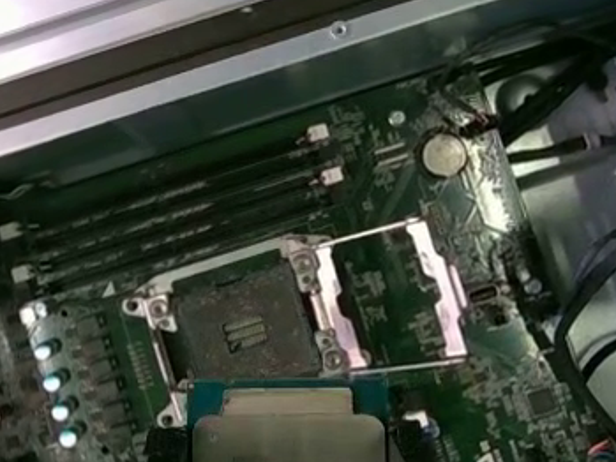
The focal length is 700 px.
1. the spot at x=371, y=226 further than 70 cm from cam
nope
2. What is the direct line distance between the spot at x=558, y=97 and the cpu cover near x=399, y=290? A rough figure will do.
12 cm
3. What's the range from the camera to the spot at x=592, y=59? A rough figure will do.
34 cm
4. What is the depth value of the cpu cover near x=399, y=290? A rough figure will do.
34 cm
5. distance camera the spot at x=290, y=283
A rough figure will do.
33 cm
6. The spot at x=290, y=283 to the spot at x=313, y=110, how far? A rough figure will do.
8 cm
